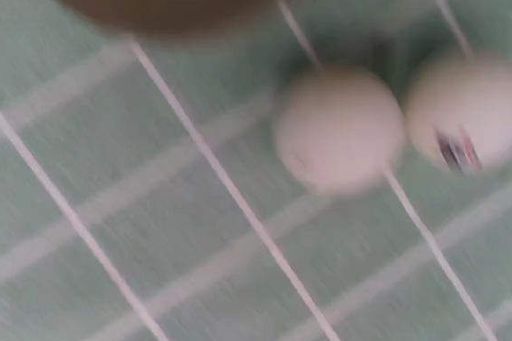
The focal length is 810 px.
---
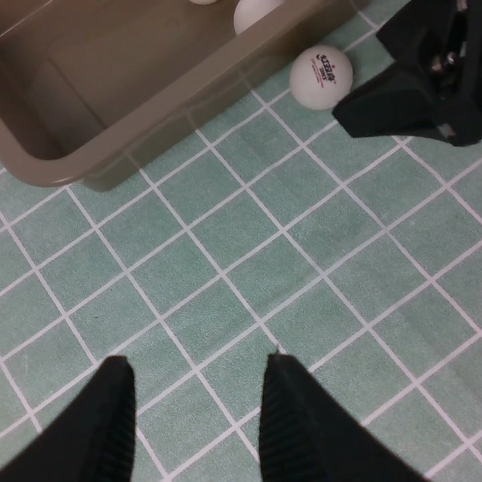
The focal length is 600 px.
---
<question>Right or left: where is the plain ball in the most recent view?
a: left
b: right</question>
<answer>b: right</answer>
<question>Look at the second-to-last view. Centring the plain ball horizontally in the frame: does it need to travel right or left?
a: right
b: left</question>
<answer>b: left</answer>
